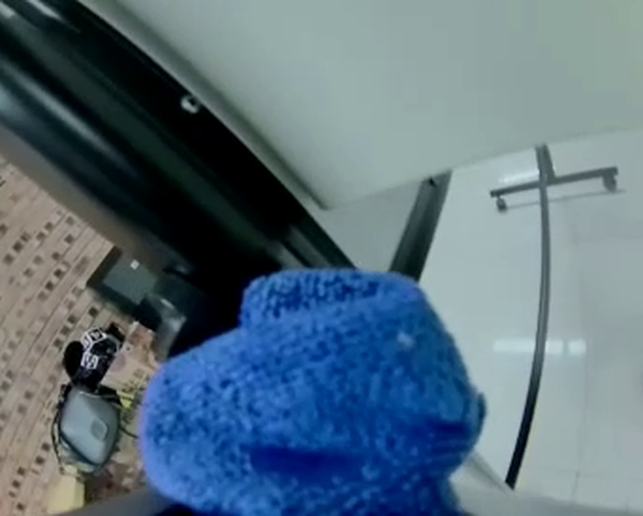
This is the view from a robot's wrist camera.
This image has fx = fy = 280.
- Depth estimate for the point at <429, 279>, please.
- roughly 1.201 m
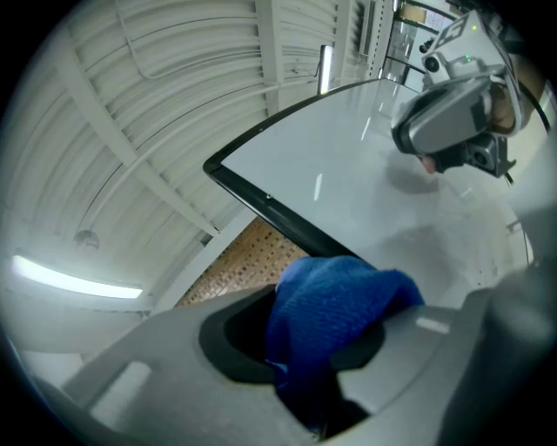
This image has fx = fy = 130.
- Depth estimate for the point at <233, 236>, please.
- roughly 1.592 m
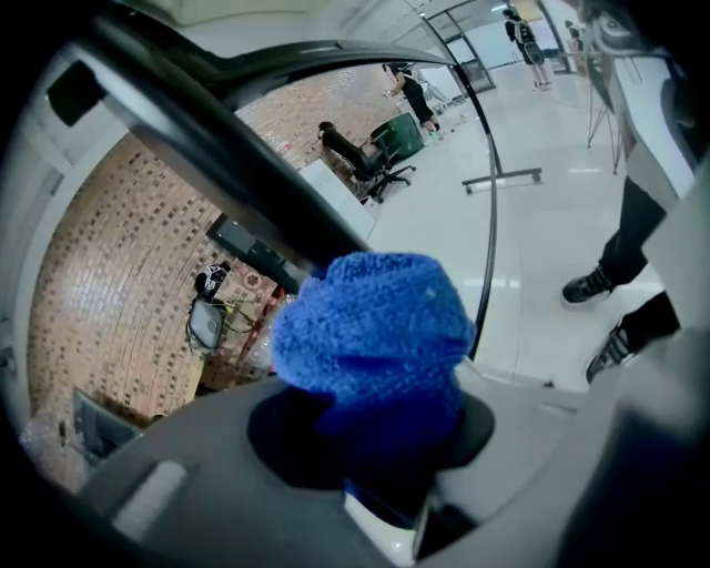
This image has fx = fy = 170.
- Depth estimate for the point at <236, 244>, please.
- roughly 0.810 m
